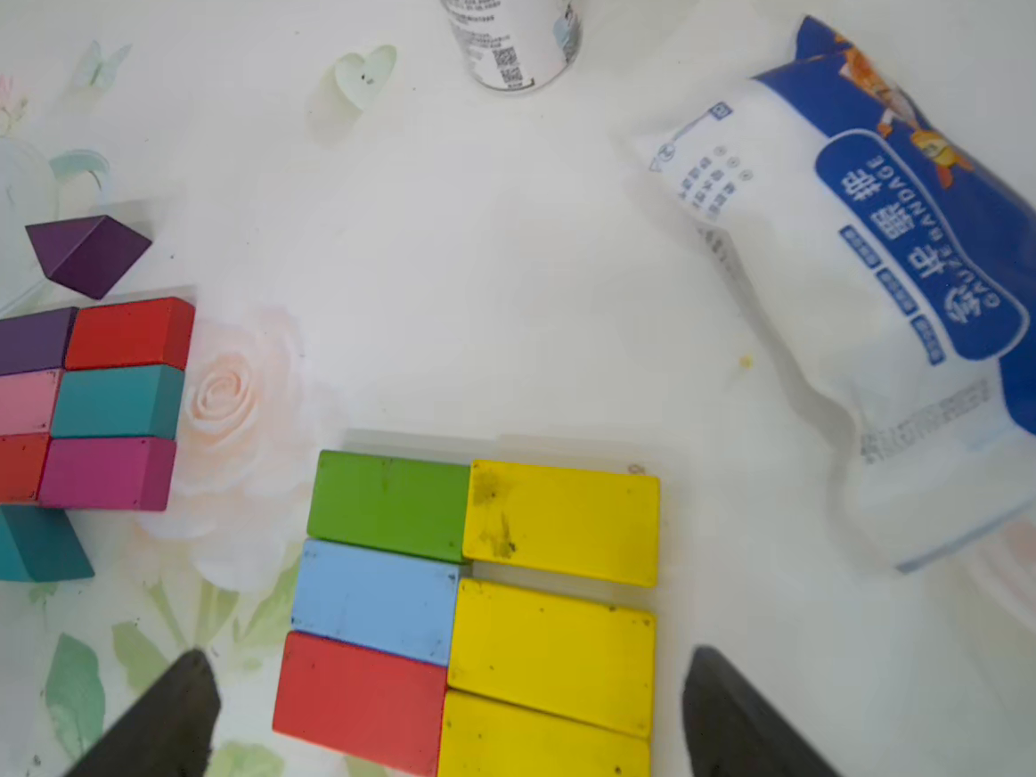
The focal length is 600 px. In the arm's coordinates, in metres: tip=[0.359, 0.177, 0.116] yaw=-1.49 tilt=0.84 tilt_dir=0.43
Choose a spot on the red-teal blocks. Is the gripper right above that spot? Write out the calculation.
Red-teal blocks: pixel (73, 404)
Going straight down, the gripper lands at: (565, 611)
Error right in the picture: about -0.224 m
Error up in the picture: about 0.073 m
Picture right, in the arm's axes = (cos(yaw), sin(yaw)) = (cos(-1.49), sin(-1.49)) = (0.081, -0.997)
Picture up, in the arm's axes = (-sin(yaw), cos(yaw)) = (0.997, 0.081)
Move = error right * picture right + error up * picture up = -0.224 * (0.081, -0.997) + 0.073 * (0.997, 0.081) = (0.055, 0.229) m
New position = tip + move = (0.359, 0.177) + (0.055, 0.229) = (0.414, 0.406) m
Length of the move = sqrt(0.055^2 + 0.229^2) = 0.236 m
Lined up (within 0.02 m)? 0.236 >= 0.02, so no
